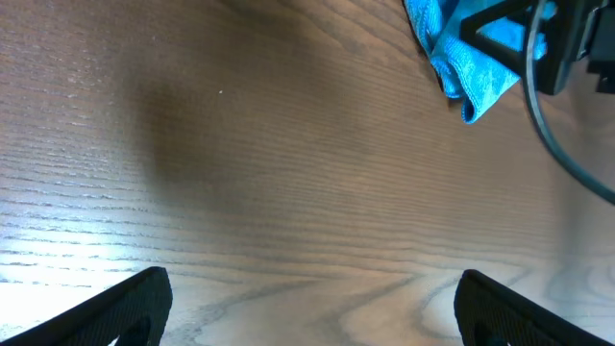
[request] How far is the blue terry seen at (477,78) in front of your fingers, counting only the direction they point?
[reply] 7.9 inches or so.
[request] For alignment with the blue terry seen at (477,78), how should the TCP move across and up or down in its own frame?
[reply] You'd move 5.6 inches right and 1.2 inches up.
